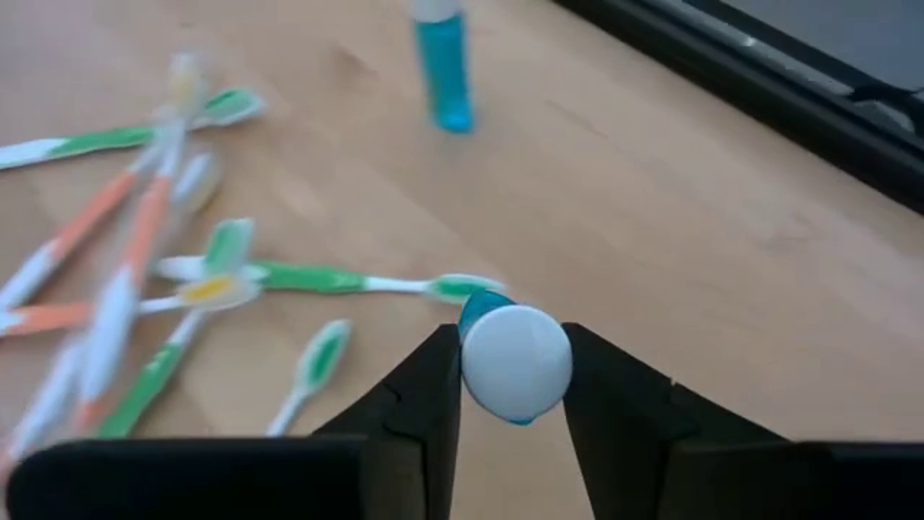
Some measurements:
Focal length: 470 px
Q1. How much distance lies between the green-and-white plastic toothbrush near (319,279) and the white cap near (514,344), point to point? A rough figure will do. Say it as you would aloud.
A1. six inches

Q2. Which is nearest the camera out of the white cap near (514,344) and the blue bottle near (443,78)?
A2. the white cap

